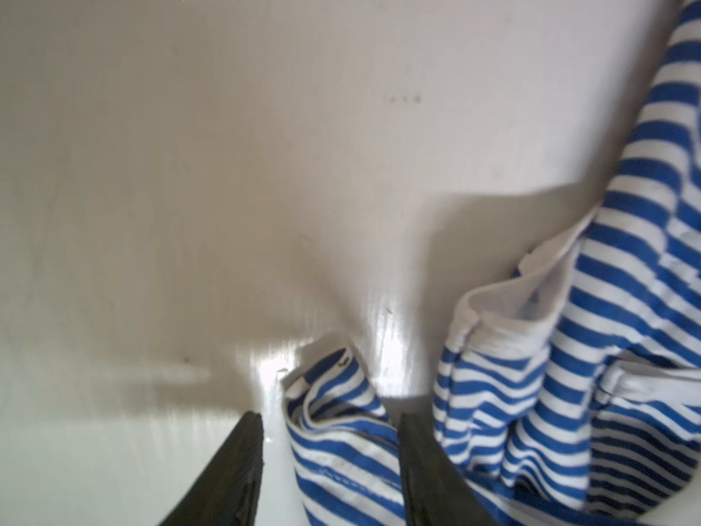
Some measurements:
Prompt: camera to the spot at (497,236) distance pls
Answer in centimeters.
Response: About 10.1 cm

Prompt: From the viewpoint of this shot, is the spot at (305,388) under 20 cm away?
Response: Yes

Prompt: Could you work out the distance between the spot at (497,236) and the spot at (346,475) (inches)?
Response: About 3.7 in

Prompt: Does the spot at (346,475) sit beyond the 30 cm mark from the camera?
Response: No

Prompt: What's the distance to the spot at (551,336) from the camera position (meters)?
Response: About 0.099 m

